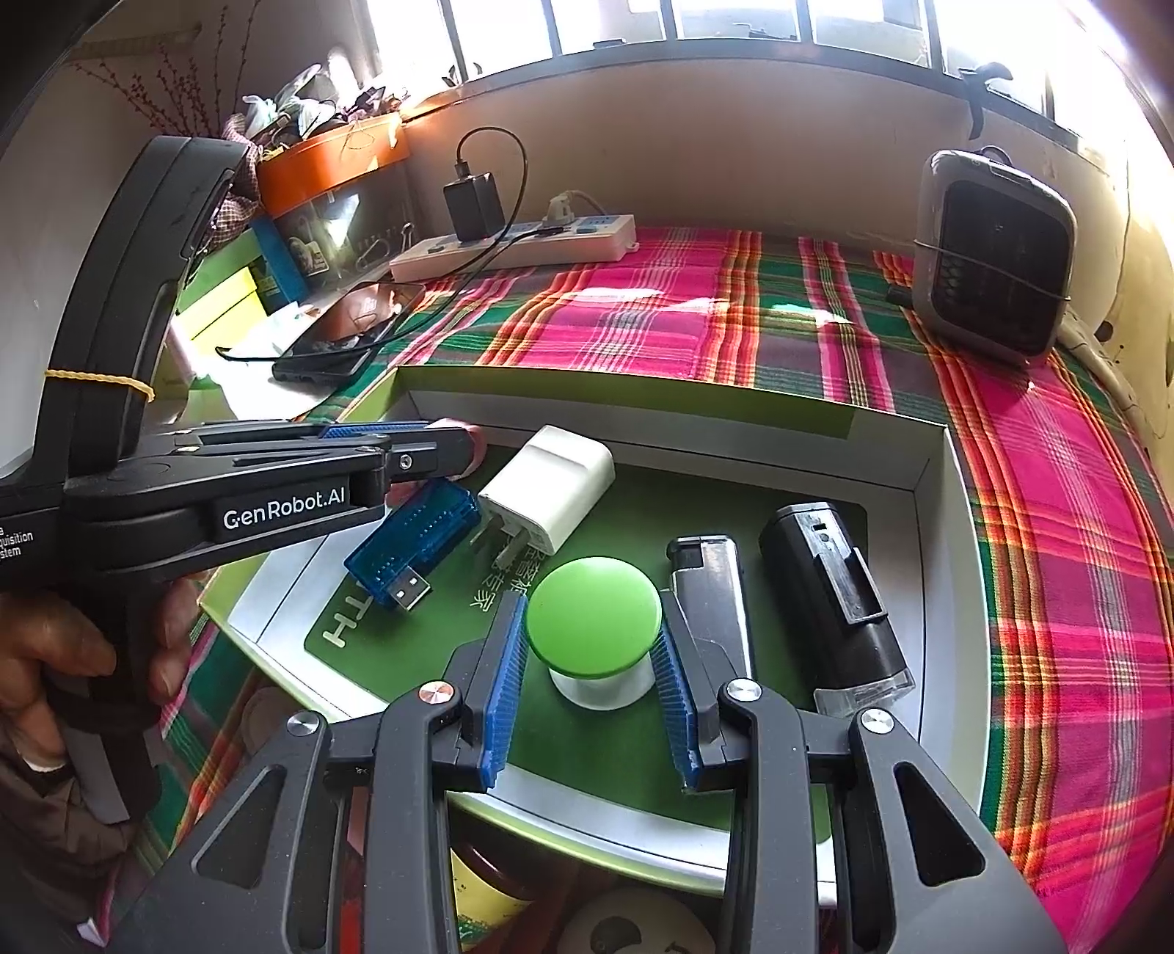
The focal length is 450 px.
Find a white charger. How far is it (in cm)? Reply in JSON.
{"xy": [556, 478], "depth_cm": 15.6}
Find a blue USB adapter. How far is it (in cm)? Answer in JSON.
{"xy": [422, 531], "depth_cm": 15.8}
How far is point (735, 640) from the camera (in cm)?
11.6
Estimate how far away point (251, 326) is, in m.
0.427
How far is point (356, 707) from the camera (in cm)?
12.6
